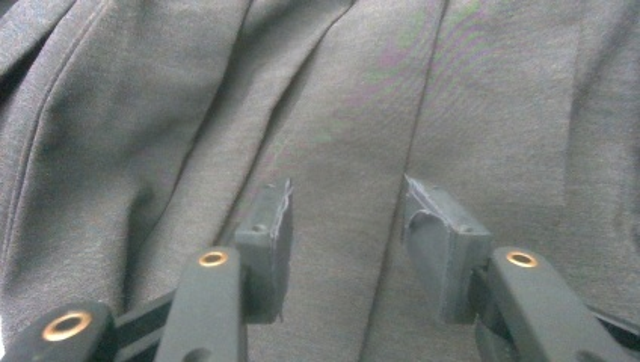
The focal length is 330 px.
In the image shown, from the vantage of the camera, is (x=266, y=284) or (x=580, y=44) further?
(x=580, y=44)

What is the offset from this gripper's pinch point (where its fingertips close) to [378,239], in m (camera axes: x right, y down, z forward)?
(0.019, 0.018, 0.041)

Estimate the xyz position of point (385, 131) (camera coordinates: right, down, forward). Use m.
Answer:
(0.033, -0.025, 0.162)

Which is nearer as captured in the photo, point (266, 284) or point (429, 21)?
point (266, 284)

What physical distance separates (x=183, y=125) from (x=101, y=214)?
0.062 meters

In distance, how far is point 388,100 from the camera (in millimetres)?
163

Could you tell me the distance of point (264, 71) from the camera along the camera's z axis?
184 mm

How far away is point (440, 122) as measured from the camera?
0.158 m

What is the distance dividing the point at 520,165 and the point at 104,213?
0.666ft

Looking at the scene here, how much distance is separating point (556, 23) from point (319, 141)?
0.133 m

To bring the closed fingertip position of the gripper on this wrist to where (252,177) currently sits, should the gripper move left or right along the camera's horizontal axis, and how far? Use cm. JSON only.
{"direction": "left", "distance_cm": 4.3}

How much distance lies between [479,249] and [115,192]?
173 mm

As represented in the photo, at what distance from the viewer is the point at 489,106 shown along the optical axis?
159mm

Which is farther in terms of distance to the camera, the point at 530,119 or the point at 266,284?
the point at 530,119

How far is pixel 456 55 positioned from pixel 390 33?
0.117ft

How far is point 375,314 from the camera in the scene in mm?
149

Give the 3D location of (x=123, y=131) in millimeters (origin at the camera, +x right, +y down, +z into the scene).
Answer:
(-102, -26, 170)

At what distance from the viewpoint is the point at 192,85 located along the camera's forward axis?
179mm

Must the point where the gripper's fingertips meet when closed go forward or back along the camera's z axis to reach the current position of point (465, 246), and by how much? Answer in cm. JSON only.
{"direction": "back", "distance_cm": 3.9}

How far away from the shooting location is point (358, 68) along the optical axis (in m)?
0.169

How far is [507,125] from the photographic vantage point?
154 mm

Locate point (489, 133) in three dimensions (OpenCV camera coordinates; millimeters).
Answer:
(81, -23, 155)

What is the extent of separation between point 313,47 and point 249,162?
2.86 inches

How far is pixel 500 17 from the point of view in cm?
16.6

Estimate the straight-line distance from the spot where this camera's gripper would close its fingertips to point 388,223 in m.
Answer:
0.050
